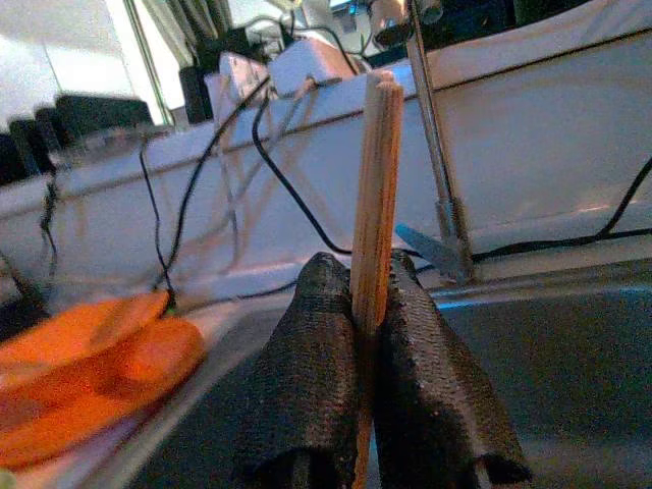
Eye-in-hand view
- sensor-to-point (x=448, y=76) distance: 393 millimeters
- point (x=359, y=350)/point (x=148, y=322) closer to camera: Point (x=359, y=350)
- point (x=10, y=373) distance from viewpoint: 375 millimeters
